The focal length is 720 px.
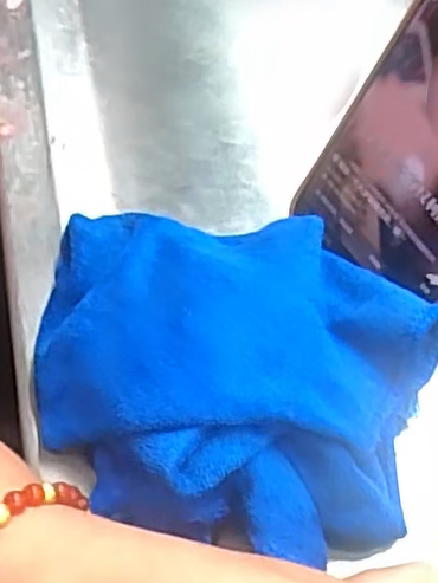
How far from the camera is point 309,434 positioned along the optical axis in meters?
0.217

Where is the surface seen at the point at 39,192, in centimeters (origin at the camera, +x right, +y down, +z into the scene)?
(-7.2, -3.8, 31.3)

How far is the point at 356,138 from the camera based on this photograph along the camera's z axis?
26.5 cm

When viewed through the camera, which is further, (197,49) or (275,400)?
(197,49)

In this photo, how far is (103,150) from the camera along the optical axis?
330mm

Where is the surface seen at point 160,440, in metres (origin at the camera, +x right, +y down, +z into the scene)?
(-0.017, 0.046, 0.217)

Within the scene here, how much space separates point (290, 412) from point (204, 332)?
39 mm

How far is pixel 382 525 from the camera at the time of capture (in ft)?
0.731

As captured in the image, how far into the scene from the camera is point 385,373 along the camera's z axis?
9.73 inches

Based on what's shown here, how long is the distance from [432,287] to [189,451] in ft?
0.342

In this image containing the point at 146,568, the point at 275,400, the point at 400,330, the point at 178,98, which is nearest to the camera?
the point at 146,568

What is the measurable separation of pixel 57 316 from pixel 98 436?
5.0cm

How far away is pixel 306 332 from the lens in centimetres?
23.0

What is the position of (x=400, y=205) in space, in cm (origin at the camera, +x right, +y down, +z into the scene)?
(6.4, -2.9, 25.6)

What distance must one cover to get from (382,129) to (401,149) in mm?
10

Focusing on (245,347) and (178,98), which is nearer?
(245,347)

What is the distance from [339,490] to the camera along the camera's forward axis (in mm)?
220

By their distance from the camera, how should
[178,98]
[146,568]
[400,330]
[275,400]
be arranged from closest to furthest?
[146,568] < [275,400] < [400,330] < [178,98]

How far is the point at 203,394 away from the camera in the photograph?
0.711ft

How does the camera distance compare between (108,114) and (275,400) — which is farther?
(108,114)

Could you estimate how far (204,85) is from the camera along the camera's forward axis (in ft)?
1.132

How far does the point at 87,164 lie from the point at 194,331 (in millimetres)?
125

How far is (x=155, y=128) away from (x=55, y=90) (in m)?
0.048
